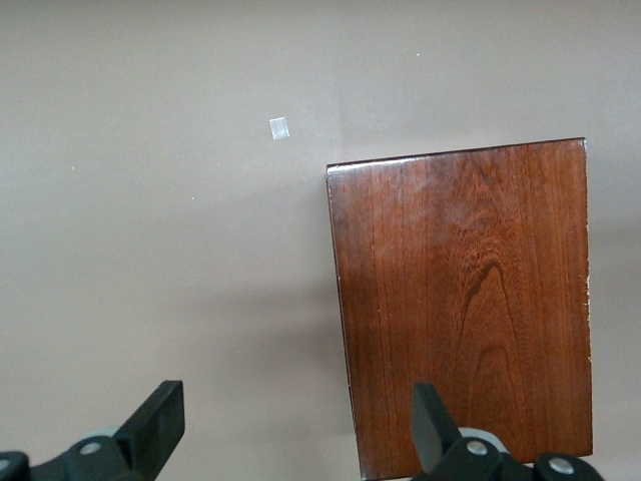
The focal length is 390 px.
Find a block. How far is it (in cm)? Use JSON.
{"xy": [462, 246], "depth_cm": 38.7}
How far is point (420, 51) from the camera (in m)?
0.561
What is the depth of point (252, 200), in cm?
58.3
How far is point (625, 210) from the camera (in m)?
0.599
